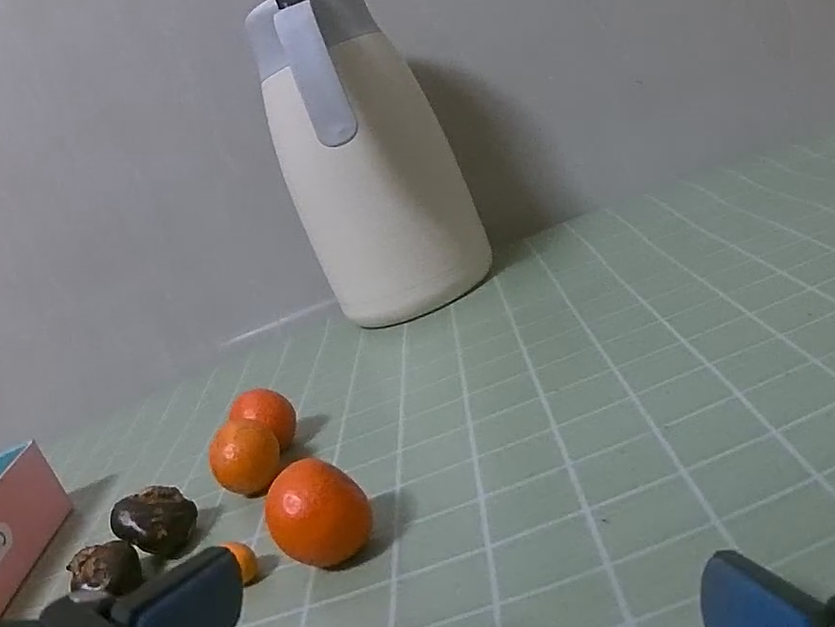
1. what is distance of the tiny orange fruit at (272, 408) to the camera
0.401 meters
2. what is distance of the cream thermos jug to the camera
0.495 meters
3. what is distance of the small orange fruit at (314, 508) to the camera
0.266 meters
